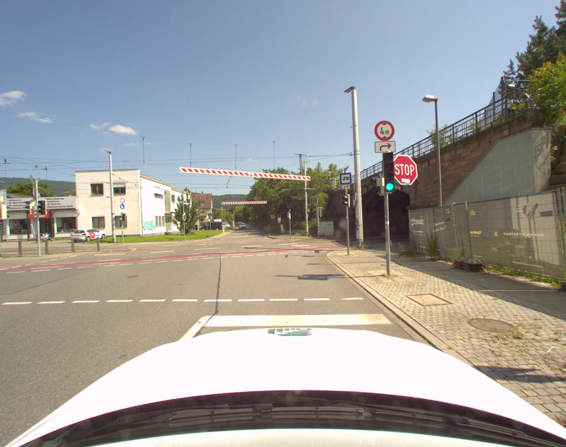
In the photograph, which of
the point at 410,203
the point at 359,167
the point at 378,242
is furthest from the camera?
the point at 378,242

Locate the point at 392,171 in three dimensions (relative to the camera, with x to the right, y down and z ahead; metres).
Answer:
(3.17, -1.47, 7.84)

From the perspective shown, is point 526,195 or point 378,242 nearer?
point 526,195

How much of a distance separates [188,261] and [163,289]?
19.1 ft

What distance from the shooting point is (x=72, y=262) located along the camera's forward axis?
13.3 metres

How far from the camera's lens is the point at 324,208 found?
3649 centimetres

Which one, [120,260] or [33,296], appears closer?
[33,296]

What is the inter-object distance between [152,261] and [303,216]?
26614 millimetres

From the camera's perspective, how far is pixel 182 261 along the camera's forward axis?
491 inches

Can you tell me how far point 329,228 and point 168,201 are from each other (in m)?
27.1

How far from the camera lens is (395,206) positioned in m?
37.2

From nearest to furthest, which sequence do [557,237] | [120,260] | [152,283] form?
[557,237], [152,283], [120,260]

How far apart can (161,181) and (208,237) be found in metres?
14.9

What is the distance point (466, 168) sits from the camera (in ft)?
45.9

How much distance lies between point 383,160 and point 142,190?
36.1 m

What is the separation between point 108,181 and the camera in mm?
35251

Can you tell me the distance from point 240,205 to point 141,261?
2090 centimetres

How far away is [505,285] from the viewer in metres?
5.85

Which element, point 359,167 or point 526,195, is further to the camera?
point 359,167

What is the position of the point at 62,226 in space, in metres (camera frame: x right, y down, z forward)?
(-29.35, 0.35, 36.53)

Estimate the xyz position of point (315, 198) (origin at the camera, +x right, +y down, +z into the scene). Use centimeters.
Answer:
(419, -322, 3522)

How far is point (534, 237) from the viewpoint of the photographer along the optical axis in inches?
233

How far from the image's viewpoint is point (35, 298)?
20.2 ft
